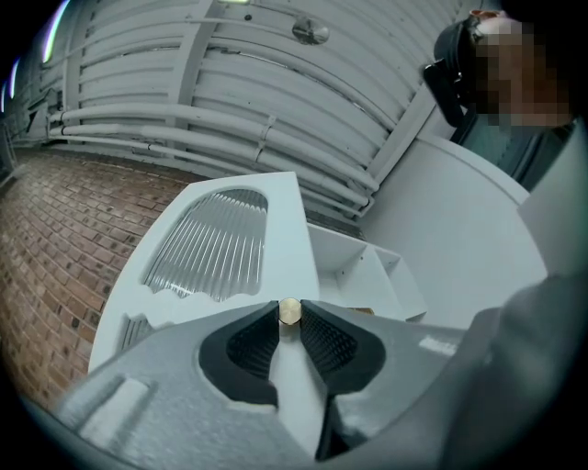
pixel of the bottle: Not visible
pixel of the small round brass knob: column 290, row 311
